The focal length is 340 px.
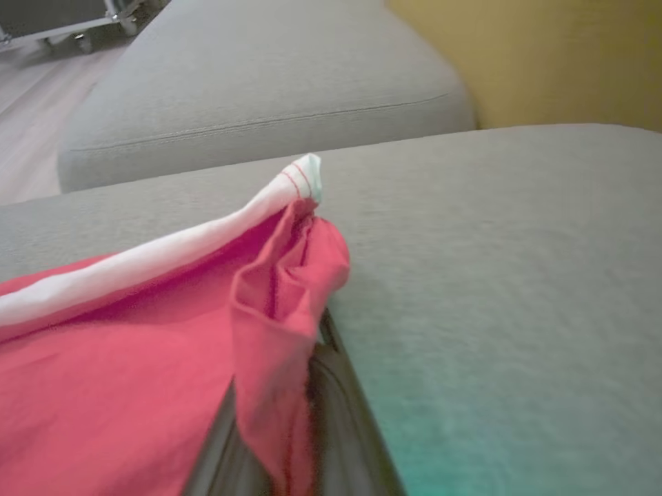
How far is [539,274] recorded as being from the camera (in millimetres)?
169

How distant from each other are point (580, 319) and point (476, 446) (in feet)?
0.249

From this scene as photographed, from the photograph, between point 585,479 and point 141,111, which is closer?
point 585,479

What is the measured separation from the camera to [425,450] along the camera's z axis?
11.1 cm

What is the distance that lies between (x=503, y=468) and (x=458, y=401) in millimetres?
23

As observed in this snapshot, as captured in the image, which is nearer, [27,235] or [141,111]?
[27,235]

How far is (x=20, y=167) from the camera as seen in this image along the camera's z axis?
1.050m

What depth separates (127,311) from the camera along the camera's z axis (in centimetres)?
12.8

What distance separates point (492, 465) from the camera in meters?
0.109

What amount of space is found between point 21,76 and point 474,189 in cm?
260.1

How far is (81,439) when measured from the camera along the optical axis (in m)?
0.088

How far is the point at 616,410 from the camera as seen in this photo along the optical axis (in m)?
0.122

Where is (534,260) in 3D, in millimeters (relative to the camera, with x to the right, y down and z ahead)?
(98, 7, 176)

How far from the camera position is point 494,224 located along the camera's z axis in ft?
0.647

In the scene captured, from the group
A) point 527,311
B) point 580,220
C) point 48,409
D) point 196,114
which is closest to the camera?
point 48,409

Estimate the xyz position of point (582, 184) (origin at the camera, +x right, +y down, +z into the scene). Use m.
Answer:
(0.156, -0.039, 0.230)

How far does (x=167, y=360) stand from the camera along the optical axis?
106 millimetres

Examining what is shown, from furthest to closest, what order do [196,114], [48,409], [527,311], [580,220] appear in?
[196,114] → [580,220] → [527,311] → [48,409]

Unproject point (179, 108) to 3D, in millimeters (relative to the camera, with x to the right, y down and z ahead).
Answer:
(-186, -172, 413)

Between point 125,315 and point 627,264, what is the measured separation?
9.04 inches

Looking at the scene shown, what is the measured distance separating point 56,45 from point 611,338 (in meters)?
3.190

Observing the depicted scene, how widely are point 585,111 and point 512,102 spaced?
75 mm
